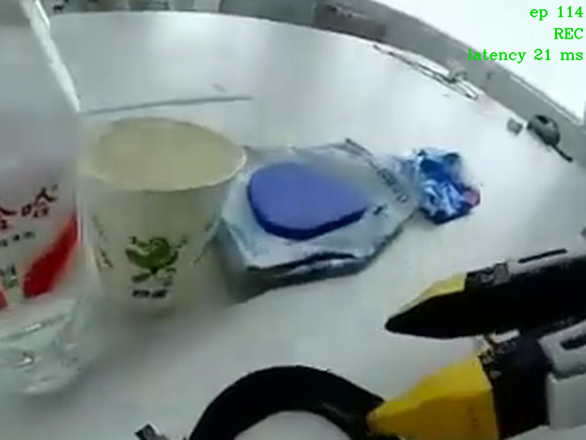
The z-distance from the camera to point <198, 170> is 19 cm.
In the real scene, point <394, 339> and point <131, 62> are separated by 49 cm, point to point.
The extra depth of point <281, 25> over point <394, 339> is 89 cm.
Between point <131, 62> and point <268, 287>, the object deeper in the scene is point <131, 62>.
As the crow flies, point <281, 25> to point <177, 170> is 110 cm.
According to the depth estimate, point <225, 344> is 19 cm from the camera.
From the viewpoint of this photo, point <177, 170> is 19 cm away.
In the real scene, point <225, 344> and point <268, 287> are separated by 5 cm, point to point.
